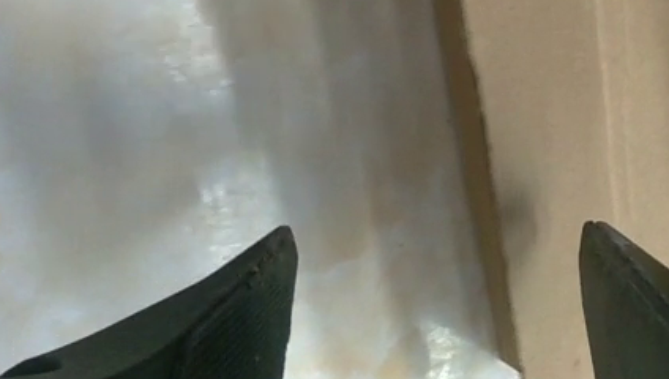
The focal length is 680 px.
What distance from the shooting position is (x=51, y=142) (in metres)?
0.149

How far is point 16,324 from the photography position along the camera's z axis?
155 mm

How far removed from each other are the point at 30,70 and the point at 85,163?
2.2 centimetres

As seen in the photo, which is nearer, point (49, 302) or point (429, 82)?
point (49, 302)

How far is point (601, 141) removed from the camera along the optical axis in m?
0.166

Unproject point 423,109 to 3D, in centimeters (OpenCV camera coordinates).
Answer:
(2.7, -2.4, 20.1)

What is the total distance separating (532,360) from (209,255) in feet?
0.273

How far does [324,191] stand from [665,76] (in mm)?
101

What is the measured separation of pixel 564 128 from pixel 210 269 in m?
0.093

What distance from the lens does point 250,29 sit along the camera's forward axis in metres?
0.165

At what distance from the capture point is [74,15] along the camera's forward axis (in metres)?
0.144

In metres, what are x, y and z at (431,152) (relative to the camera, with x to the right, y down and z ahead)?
(0.030, -0.011, 0.206)

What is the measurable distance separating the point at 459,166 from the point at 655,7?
7.7 cm

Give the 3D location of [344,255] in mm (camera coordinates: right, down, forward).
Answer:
(4, 19, 199)

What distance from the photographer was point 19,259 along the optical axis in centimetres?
15.2

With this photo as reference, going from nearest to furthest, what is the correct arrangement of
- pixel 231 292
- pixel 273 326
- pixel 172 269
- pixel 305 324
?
pixel 231 292
pixel 273 326
pixel 172 269
pixel 305 324

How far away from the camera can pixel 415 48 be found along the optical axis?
193 mm

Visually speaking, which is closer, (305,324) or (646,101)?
(646,101)

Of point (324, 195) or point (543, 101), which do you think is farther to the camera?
point (324, 195)

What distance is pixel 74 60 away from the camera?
147 mm

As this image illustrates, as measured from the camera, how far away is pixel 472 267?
23.1 centimetres

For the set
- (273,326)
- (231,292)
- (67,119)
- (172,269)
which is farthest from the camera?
(172,269)

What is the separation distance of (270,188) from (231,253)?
0.062ft
